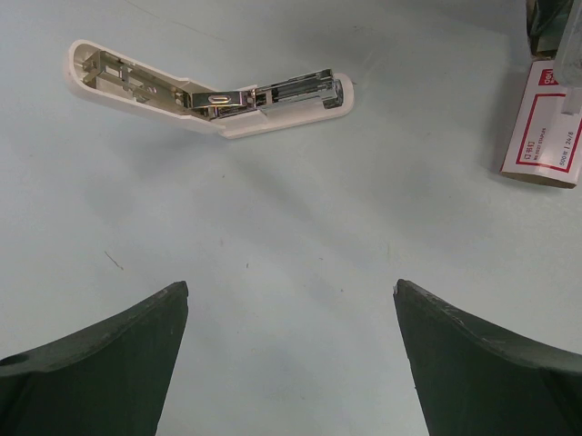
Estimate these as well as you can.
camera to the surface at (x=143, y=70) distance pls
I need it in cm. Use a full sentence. Relative to the camera, the surface at (x=143, y=70) sits at a depth of 21.4 cm.
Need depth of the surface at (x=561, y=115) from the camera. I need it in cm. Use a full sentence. Measured from the camera, the surface at (x=561, y=115) is 19.5 cm away.
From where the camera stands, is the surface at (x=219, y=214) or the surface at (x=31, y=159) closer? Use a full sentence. From the camera's viewpoint, the closer of the surface at (x=219, y=214) and the surface at (x=31, y=159) is the surface at (x=219, y=214).
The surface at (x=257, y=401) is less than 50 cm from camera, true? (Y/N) Y
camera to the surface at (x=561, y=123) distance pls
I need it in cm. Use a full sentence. The surface at (x=561, y=123) appears at a camera distance of 19.5 cm.
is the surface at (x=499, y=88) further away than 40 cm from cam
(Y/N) N
